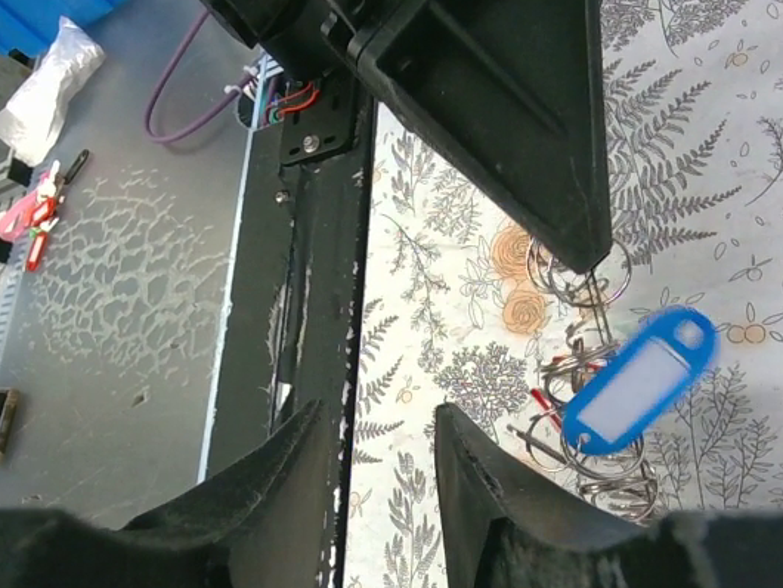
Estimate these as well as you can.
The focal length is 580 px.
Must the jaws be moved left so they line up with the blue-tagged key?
no
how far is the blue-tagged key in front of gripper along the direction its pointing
The axial distance from the jaws to the blue-tagged key is 0.4 inches.
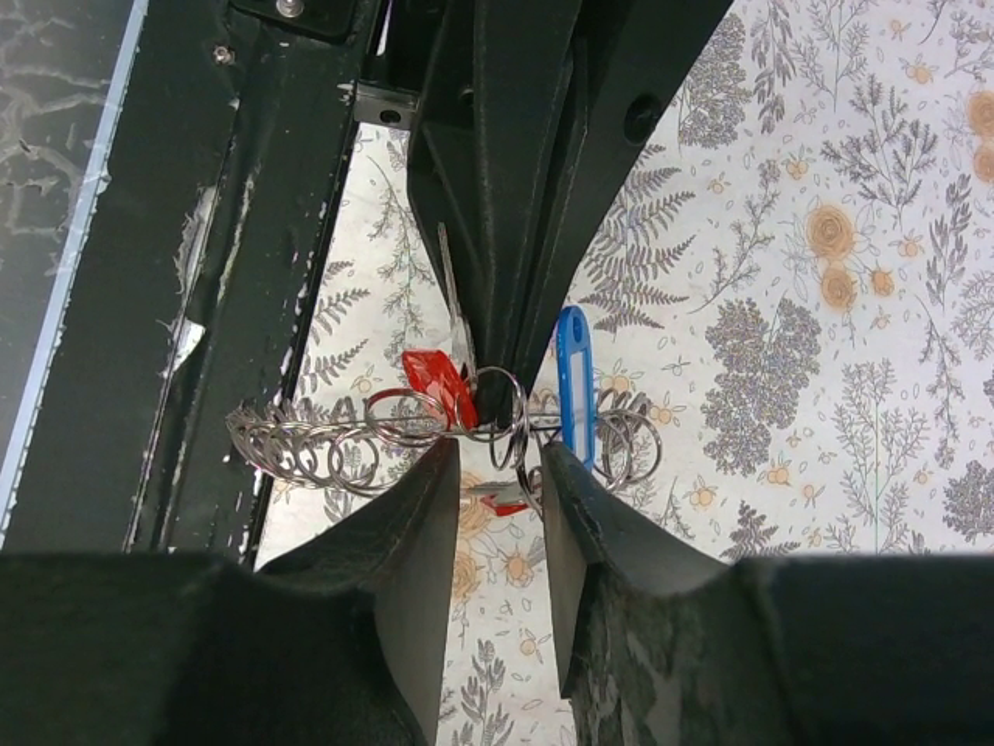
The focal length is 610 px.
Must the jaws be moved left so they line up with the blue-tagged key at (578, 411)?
no
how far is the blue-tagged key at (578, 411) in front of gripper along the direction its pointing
The axial distance from the jaws to the blue-tagged key at (578, 411) is 0.3 inches.
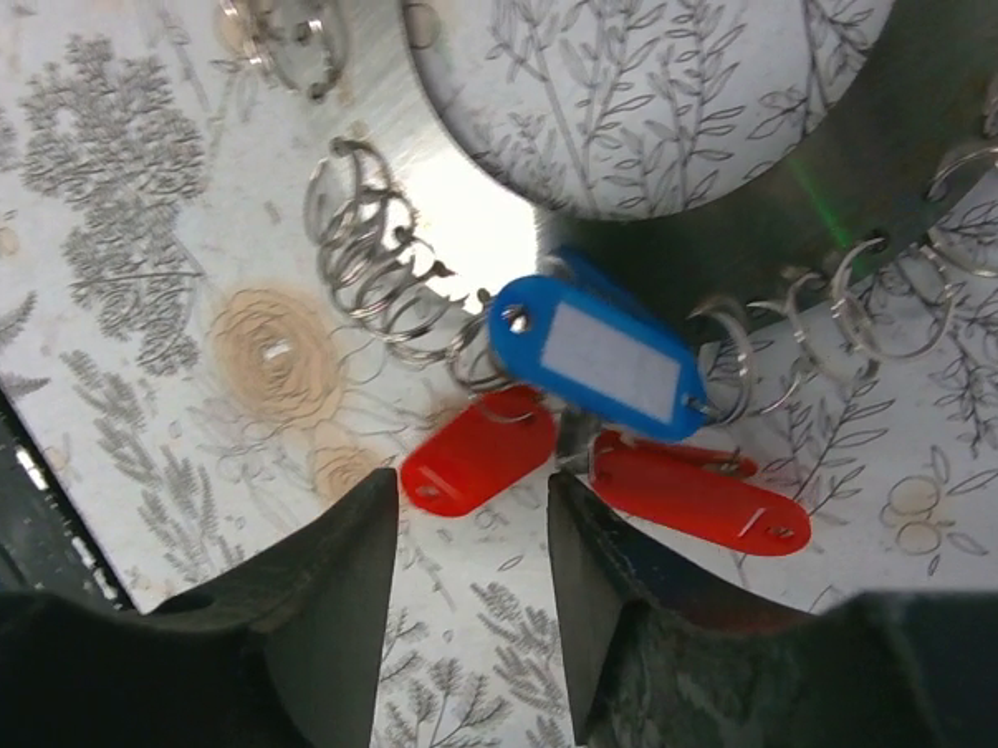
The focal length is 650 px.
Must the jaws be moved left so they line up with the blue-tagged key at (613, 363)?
no
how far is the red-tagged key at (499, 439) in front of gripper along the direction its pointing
The axial distance from the jaws to the red-tagged key at (499, 439) is 0.3 inches.
